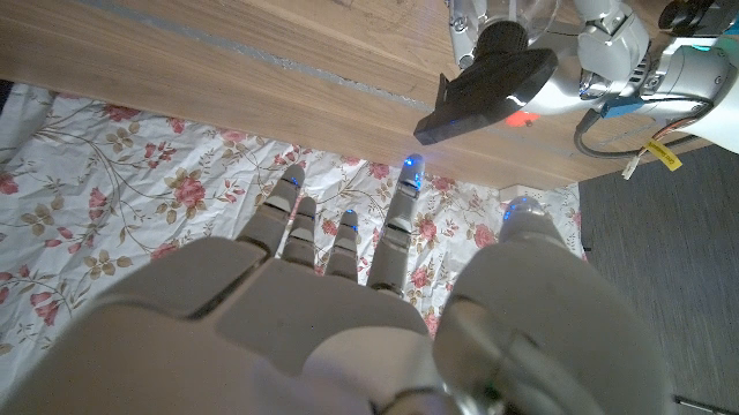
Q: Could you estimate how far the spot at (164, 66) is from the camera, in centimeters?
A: Approximately 40.5 centimeters
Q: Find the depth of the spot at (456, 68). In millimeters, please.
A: Approximately 395 millimeters
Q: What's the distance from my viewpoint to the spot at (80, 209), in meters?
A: Approximately 0.472 meters
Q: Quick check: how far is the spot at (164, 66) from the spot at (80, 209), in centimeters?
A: Approximately 30.1 centimeters
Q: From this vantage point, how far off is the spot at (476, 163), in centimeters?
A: Approximately 70.6 centimeters
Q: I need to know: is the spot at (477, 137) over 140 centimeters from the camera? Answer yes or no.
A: No
